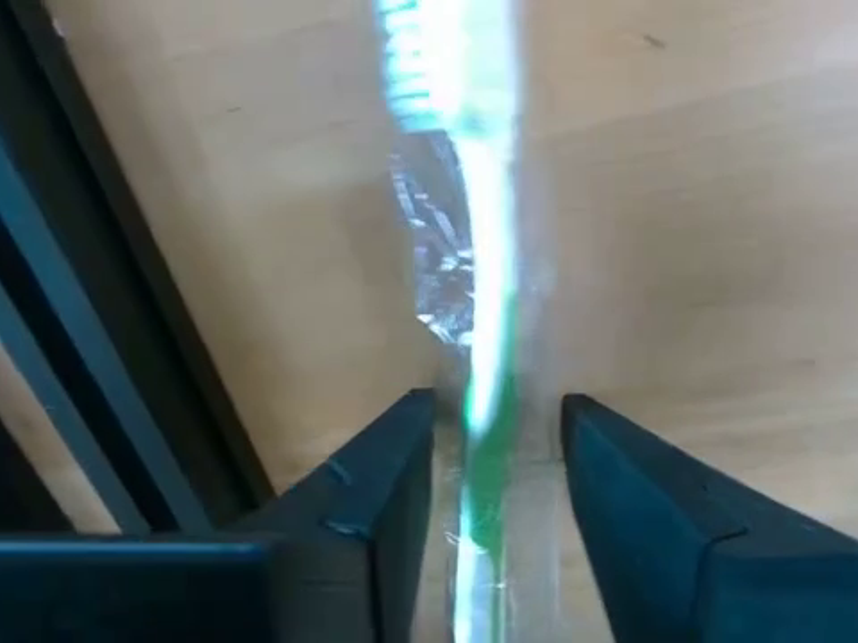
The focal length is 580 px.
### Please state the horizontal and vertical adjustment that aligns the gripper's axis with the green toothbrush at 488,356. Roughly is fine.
3mm to the left and 19mm up

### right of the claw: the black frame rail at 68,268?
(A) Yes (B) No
(B)

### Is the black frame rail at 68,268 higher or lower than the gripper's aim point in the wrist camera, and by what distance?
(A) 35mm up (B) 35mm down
(A)

